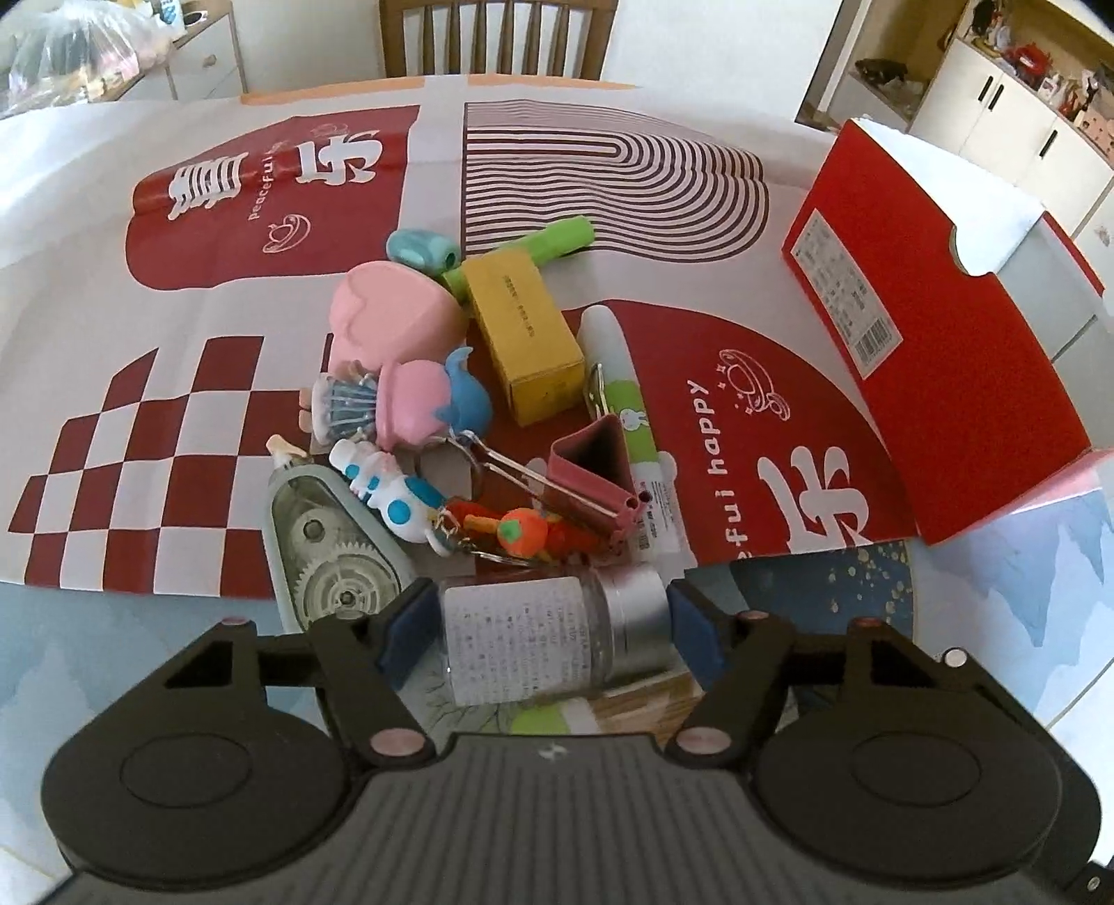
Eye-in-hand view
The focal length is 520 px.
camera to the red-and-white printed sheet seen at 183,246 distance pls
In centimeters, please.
Somewhere near 24.9 cm.
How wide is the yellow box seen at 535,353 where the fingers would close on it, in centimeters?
Close to 3.2 cm.
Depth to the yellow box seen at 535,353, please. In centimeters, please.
Approximately 19.6 cm.
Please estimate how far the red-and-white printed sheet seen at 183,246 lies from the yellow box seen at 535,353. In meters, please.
Roughly 0.253 m.
